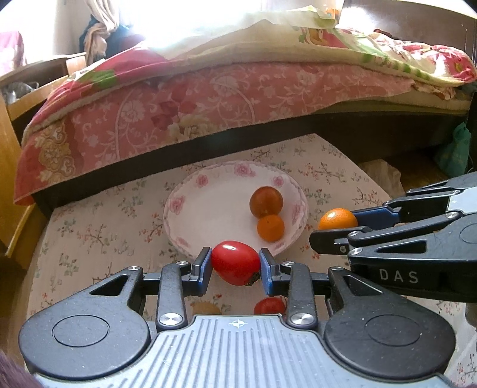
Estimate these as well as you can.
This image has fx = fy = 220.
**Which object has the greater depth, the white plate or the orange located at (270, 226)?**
the white plate

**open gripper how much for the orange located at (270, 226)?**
3.2 cm

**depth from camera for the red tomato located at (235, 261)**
13.4 cm

